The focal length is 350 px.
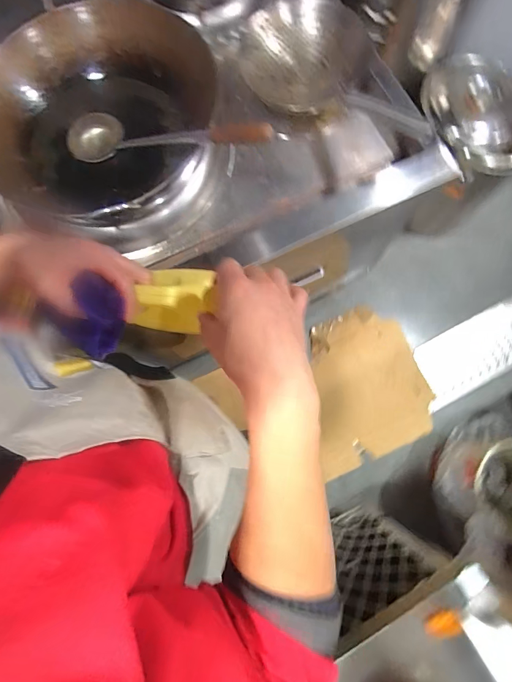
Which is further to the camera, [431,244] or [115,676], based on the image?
[431,244]

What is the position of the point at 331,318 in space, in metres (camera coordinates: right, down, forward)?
(0.326, -0.099, 1.524)

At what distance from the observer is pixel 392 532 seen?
0.944 metres

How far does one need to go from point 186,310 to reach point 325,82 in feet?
2.682

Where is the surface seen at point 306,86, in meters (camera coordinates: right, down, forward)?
(0.122, -0.615, 0.853)

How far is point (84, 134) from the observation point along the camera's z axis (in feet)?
2.597

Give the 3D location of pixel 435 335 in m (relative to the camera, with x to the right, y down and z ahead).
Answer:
(0.808, -0.023, 1.586)

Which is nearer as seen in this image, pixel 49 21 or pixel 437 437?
pixel 49 21

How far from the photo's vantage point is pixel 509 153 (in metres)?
1.150

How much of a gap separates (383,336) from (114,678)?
154.3cm

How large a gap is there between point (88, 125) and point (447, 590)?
117.7 cm

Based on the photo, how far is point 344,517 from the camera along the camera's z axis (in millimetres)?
1181

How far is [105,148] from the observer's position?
2.584 feet

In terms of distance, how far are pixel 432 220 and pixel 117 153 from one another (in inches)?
53.68

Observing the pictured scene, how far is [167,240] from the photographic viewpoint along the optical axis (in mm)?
789

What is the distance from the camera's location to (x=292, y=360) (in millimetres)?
274

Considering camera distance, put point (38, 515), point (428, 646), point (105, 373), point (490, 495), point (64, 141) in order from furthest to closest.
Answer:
point (490, 495)
point (64, 141)
point (428, 646)
point (105, 373)
point (38, 515)

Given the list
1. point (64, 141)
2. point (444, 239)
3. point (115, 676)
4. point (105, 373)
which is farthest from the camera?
point (444, 239)

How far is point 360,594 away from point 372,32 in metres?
1.524

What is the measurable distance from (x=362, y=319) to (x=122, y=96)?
3.806ft

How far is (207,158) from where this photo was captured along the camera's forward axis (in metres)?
0.804

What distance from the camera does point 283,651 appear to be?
232mm

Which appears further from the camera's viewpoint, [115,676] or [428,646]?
[428,646]
